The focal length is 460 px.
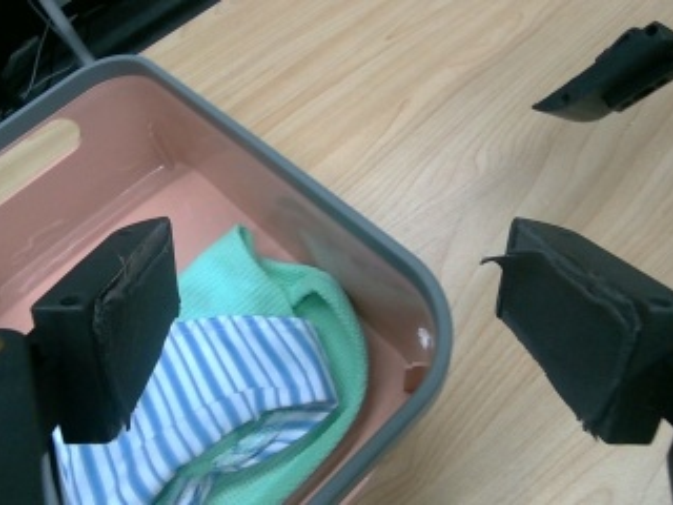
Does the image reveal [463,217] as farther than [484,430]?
Yes

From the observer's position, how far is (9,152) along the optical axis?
0.840 ft

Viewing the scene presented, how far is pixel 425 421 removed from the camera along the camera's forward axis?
0.722ft

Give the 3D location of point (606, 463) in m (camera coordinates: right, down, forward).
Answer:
(0.115, 0.090, 0.201)

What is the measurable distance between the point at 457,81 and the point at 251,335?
9.26 inches

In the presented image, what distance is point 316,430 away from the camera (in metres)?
0.210

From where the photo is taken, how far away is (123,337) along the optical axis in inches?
2.92

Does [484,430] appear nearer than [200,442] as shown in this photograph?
No

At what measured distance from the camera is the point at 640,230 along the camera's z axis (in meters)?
0.253

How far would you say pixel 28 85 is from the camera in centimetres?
156.4

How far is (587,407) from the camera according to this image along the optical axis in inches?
3.06

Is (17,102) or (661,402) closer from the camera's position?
(661,402)

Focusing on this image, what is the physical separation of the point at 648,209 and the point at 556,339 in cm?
22.0

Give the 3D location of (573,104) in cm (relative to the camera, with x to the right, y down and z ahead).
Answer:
(7.7, -4.9, 15.5)

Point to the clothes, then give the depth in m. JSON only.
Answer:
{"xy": [259, 348], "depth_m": 0.222}

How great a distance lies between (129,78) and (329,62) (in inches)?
6.40

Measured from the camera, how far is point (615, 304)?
0.072 metres

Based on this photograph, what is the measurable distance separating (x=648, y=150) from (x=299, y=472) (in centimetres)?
26.5
